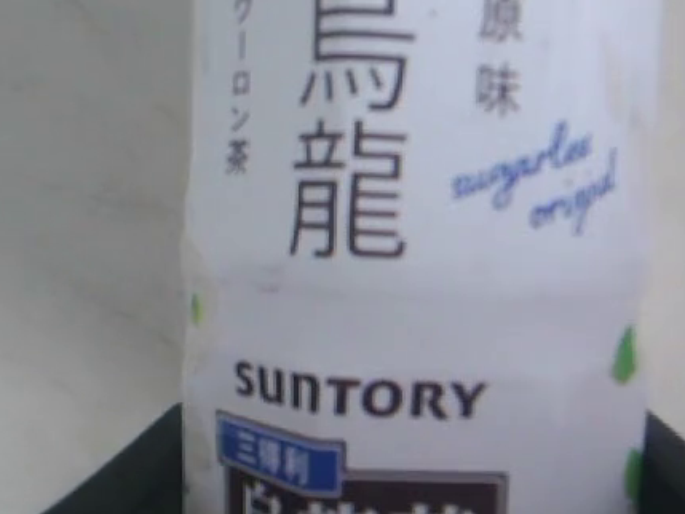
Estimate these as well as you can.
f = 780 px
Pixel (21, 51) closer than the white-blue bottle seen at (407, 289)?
No
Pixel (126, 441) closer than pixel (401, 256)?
No
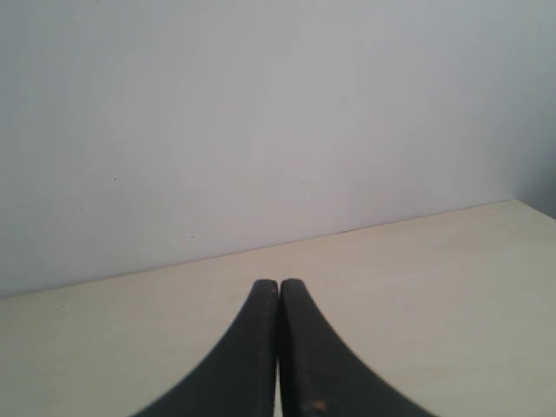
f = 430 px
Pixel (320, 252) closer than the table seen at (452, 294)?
No
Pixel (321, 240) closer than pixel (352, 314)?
No
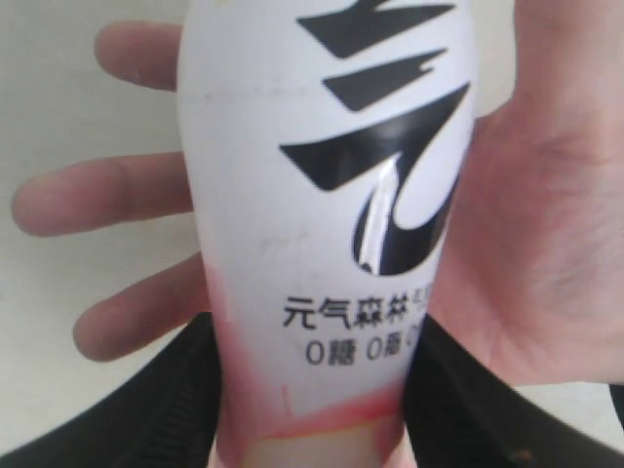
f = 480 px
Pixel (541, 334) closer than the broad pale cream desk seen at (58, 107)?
Yes
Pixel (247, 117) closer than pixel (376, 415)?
Yes
